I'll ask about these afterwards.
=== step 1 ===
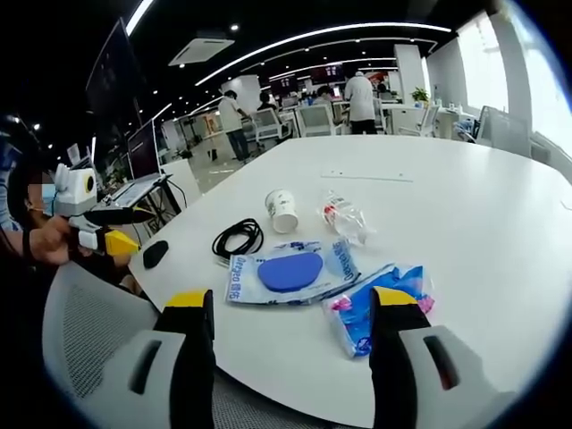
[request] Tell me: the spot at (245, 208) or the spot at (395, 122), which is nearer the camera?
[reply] The spot at (245, 208).
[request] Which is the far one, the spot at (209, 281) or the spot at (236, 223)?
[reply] The spot at (236, 223).
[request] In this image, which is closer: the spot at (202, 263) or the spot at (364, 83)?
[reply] The spot at (202, 263).
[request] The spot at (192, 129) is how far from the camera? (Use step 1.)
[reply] 186.0in.
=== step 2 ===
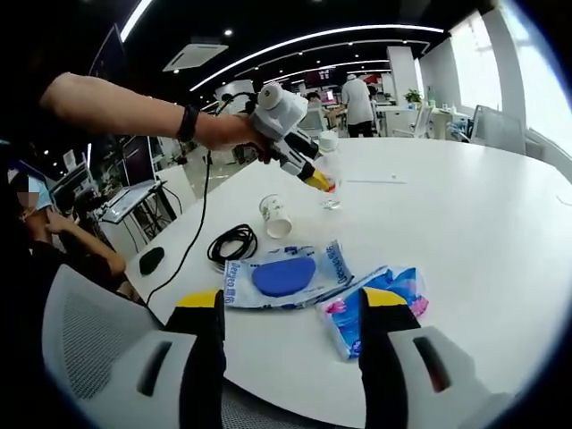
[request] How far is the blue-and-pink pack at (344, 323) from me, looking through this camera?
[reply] 7.7in.
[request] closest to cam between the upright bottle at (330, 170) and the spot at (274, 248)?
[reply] The upright bottle at (330, 170).
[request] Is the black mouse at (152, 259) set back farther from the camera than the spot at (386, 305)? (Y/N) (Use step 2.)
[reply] Y.
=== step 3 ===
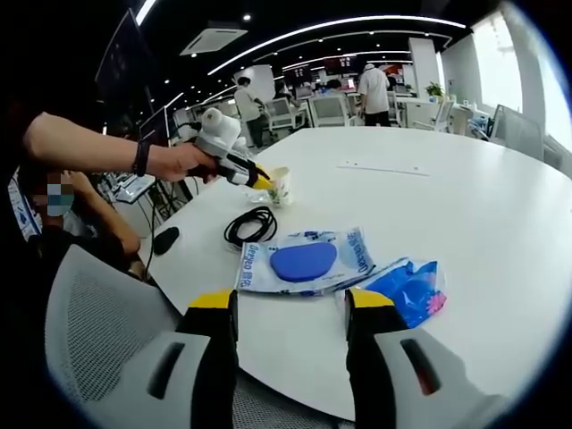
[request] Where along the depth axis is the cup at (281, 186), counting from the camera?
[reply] 16.4in.
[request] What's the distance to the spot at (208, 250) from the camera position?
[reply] 15.0in.
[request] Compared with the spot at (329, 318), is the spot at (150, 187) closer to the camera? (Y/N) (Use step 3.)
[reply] N.
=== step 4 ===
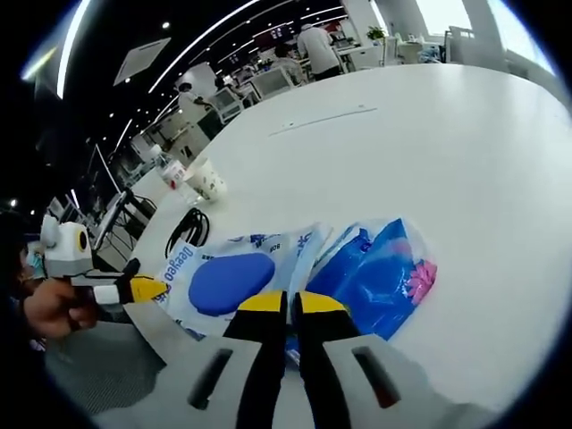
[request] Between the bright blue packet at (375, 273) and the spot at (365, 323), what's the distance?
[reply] 1.7in.
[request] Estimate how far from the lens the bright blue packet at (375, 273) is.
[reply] 5.2in.
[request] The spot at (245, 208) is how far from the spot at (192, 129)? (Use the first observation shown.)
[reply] 219.3in.
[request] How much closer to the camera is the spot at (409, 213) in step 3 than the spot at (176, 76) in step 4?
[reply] 128.8in.
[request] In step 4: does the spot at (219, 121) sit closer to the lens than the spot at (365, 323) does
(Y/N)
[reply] N.
